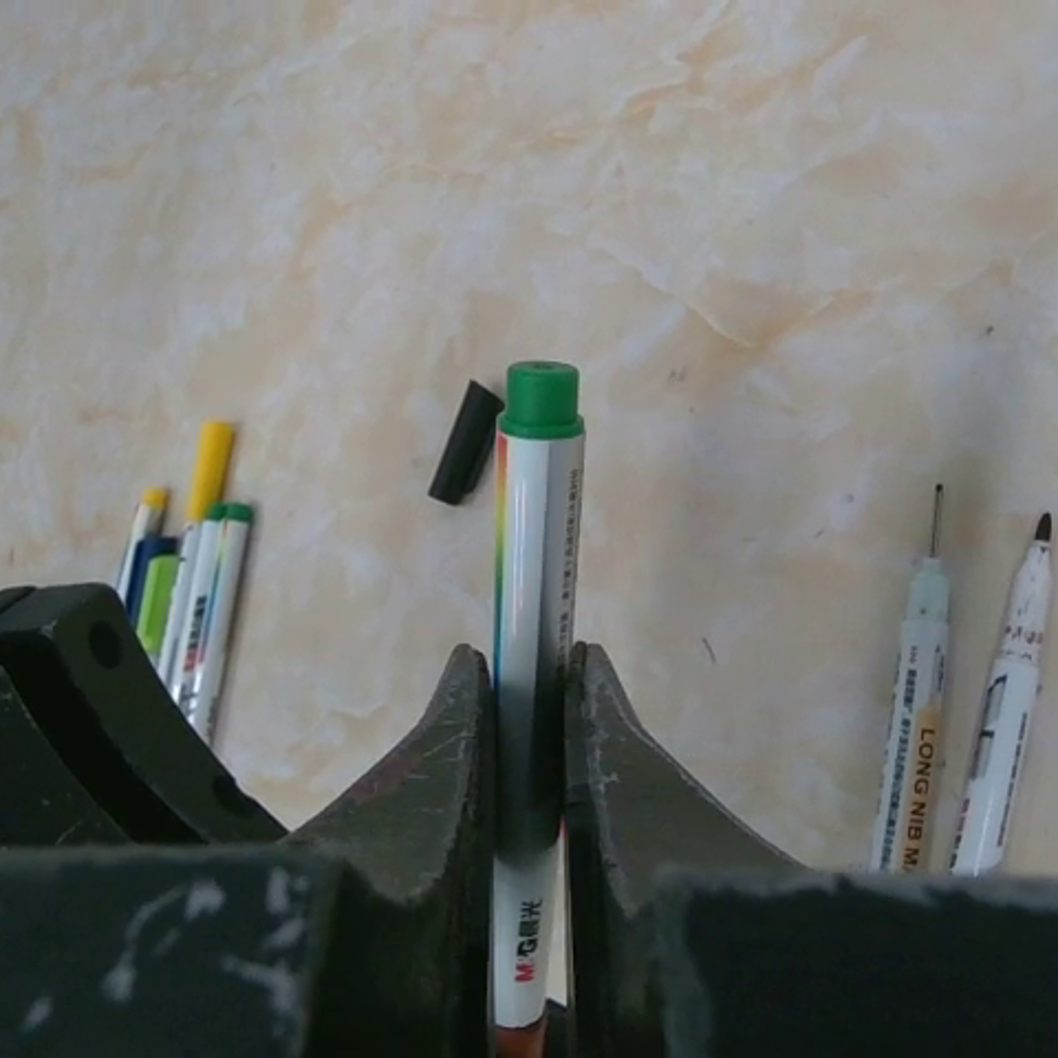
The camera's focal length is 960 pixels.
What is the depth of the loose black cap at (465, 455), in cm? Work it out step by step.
True span ≈ 3.9 cm
Endpoints: (448, 502), (490, 391)
Span in the image = √((490 − 448)² + (502 − 391)²) = 119 px
Distance from the camera = focal length × true span ÷ span in the image = 960 × 3.9 ÷ 119 = 31.5 cm
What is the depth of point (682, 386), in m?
0.29
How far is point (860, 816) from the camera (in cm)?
23.8
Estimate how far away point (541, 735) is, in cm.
12.7
